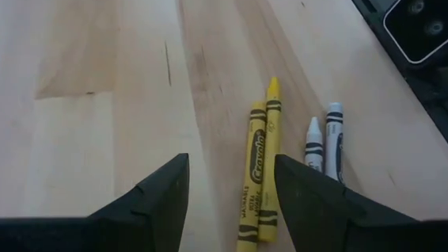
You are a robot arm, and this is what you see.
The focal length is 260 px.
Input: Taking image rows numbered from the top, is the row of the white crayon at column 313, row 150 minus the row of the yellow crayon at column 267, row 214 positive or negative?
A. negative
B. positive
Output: A
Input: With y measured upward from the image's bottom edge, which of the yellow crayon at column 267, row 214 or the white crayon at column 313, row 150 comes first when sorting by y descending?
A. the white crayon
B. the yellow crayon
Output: A
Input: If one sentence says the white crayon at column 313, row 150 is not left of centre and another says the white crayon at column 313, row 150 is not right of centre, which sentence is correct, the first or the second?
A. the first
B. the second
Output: A
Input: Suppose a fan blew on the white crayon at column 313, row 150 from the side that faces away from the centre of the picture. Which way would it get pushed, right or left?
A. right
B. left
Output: B
